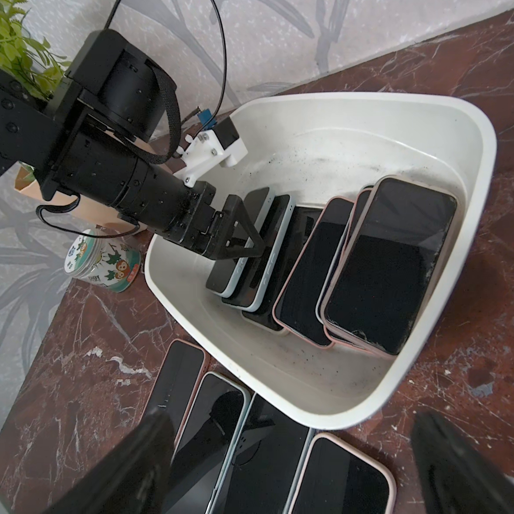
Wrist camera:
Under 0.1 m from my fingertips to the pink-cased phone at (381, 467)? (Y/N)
N
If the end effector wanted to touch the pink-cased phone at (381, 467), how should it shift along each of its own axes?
Shift 70 mm to the right, 158 mm down and 77 mm forward.
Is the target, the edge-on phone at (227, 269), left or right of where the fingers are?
Left.
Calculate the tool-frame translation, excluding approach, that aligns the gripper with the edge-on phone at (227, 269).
In the tool frame, pointing the fingers straight at the edge-on phone at (227, 269) calls for a shift of 82 mm to the left and 91 mm down.
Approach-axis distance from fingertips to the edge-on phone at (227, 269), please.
Something like 254 mm.
